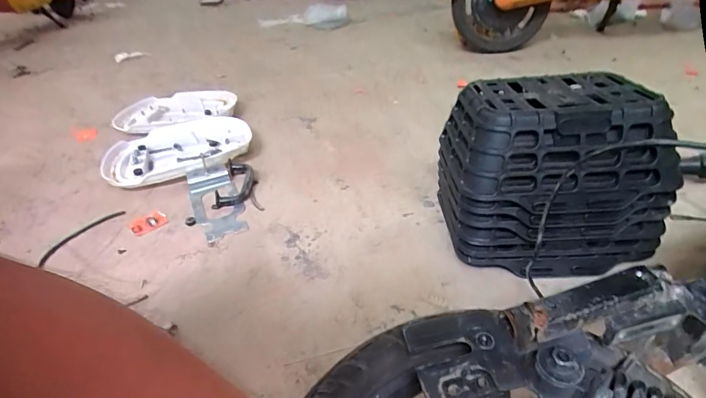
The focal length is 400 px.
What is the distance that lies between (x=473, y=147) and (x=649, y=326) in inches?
13.12

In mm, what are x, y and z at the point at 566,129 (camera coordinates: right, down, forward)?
(291, -94, 548)

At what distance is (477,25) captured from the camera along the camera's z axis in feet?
5.268

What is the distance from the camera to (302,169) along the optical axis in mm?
939

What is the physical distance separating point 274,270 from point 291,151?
17.85 inches

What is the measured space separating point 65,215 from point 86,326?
83.5 centimetres

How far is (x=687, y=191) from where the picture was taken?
773mm

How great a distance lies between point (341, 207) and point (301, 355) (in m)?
0.334

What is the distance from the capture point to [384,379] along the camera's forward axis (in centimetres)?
30.3

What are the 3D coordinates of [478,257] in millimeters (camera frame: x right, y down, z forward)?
(197, 92, 630)

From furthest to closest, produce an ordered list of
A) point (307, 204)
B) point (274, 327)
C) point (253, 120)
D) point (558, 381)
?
point (253, 120) → point (307, 204) → point (274, 327) → point (558, 381)

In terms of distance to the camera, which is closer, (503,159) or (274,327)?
(503,159)

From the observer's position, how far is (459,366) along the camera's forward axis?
0.280 metres

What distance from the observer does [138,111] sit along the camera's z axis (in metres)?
1.148

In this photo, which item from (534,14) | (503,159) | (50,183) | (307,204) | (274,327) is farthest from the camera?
(534,14)

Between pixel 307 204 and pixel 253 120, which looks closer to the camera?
pixel 307 204

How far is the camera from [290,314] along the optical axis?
62.0cm

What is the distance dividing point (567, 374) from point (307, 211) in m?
0.609

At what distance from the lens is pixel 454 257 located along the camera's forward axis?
675mm

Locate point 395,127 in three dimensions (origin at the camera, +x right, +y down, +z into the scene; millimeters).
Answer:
(132, -220, 1235)

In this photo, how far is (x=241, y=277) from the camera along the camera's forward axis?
0.683m

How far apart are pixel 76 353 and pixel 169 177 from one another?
0.741 metres

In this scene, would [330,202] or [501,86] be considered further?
[330,202]
